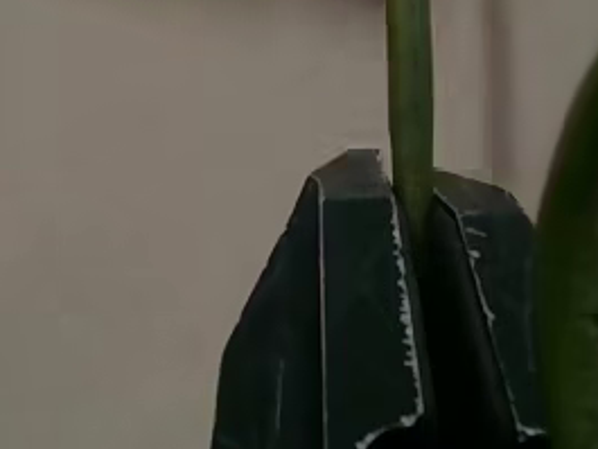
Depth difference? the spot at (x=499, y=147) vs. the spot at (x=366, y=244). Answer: approximately 105 mm
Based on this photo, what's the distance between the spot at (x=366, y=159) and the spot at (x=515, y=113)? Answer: approximately 99 mm
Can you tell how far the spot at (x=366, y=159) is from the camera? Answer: approximately 87 mm
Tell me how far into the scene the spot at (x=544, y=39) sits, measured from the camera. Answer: approximately 180 mm
